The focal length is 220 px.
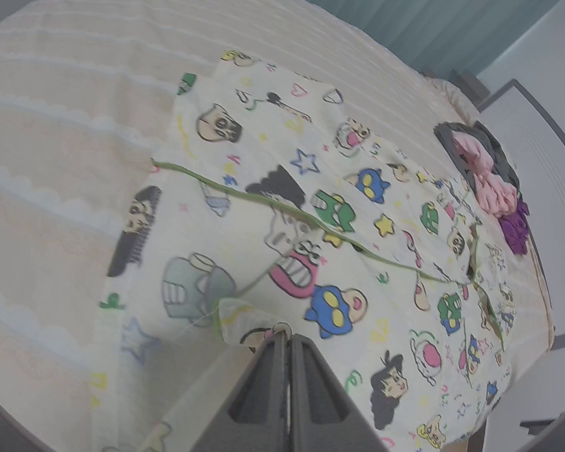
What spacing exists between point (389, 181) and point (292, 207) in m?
0.145

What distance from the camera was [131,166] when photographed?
0.466ft

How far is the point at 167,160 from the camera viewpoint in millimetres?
154

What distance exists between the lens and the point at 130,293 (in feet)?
0.351

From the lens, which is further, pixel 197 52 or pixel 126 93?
pixel 197 52

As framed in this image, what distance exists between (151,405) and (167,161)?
0.532ft

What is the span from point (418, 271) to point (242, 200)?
0.646ft

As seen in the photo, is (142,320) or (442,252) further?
(442,252)

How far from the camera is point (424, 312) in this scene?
0.636ft

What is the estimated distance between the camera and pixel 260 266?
0.144 m

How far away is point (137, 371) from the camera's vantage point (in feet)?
0.303

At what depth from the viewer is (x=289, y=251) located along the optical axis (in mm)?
157

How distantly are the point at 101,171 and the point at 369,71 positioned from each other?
2.030 feet

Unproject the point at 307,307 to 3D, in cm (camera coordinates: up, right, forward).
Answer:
(-5.6, 1.7, 14.5)

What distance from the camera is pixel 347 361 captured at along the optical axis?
0.459 feet

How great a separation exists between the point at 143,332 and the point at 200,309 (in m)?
0.035

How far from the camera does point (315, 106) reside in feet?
0.823

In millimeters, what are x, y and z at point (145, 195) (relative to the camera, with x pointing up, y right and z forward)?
(21, -95, 137)

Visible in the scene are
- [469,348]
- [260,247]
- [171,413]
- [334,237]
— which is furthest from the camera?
[469,348]

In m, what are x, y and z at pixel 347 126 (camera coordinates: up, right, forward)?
(0.117, 0.076, 0.235)

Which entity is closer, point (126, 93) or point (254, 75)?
point (126, 93)

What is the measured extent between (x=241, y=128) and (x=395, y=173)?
0.657ft

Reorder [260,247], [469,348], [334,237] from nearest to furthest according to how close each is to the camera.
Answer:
1. [260,247]
2. [334,237]
3. [469,348]
